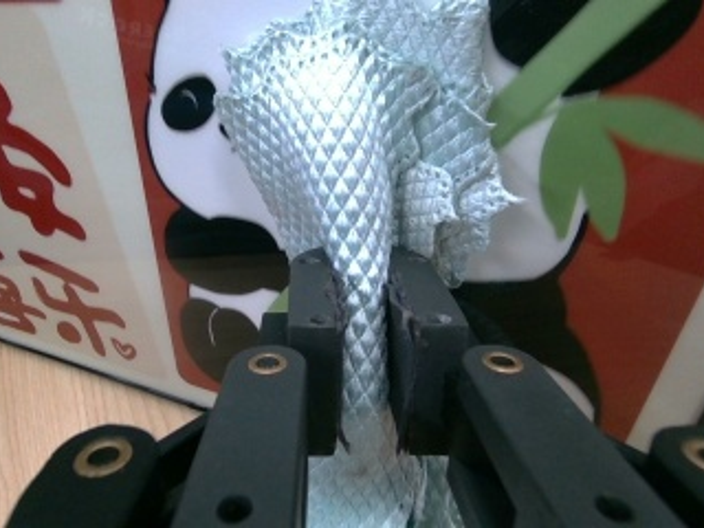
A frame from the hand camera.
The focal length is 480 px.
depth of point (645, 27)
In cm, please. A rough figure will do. Close to 7 centimetres.
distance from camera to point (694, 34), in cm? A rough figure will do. 7 centimetres from the camera.
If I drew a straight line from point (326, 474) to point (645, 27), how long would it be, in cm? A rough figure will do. Roughly 9 centimetres in a straight line.
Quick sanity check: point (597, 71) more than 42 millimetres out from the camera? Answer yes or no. yes
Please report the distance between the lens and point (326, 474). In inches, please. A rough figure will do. 4 inches.
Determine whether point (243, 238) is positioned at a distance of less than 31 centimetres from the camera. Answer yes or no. yes
